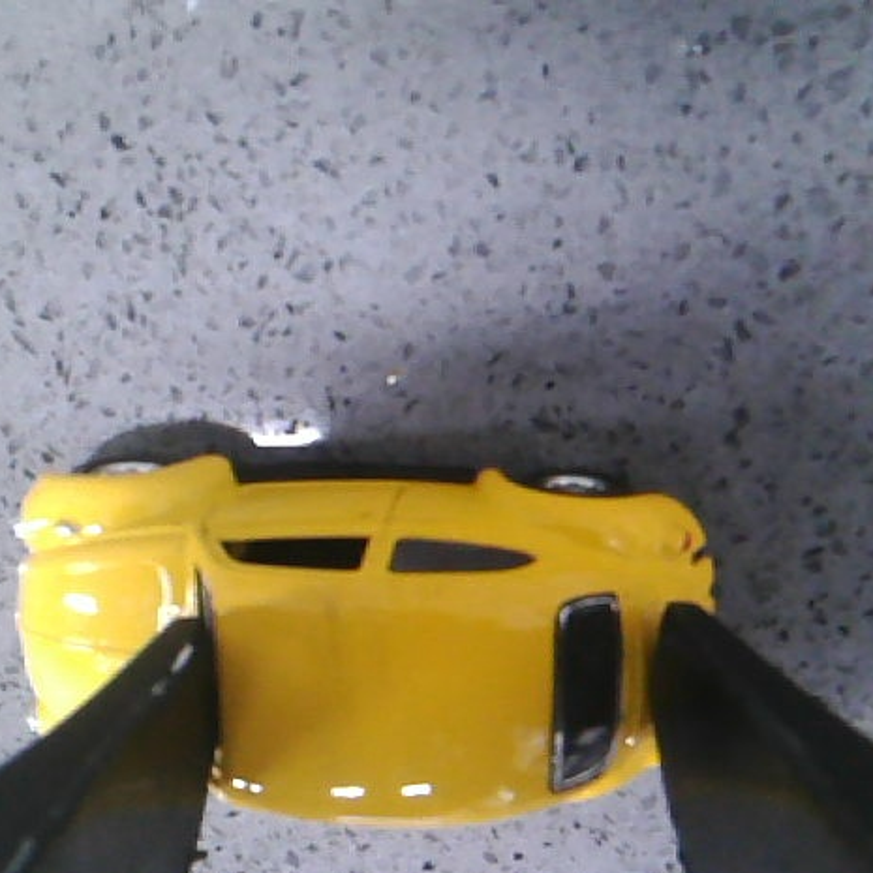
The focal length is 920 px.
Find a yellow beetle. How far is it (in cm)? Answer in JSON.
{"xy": [434, 637], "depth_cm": 11.0}
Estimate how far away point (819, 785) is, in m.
0.075
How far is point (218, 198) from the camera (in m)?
0.144
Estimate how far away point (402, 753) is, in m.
0.109
